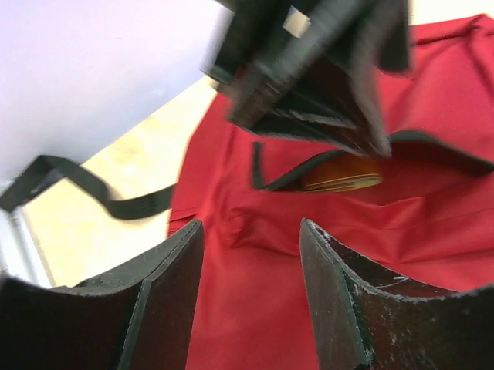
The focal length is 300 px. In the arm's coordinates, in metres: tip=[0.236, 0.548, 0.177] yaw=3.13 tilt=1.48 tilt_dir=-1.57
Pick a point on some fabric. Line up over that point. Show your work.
Fabric: at (422, 223)
Where the gripper would land: (277, 285)
Gap right in the picture: about 0.112 m
Gap up in the picture: about 0.035 m
Picture right, in the arm's axes = (cos(yaw), sin(yaw)) = (cos(3.13), sin(3.13)) = (-1.000, 0.012)
Picture up, in the arm's axes = (-sin(yaw), cos(yaw)) = (-0.012, -1.000)
Move = gap right * picture right + gap up * picture up = 0.112 * (-1.000, 0.012) + 0.035 * (-0.012, -1.000) = (-0.112, -0.034) m
Goal = tip + move = (0.236, 0.548) + (-0.112, -0.034) = (0.124, 0.514) m
Length of the move = sqrt((-0.112)^2 + (-0.034)^2) = 0.117 m
Lined up already (within 0.02 m)? 0.117 >= 0.02, so no
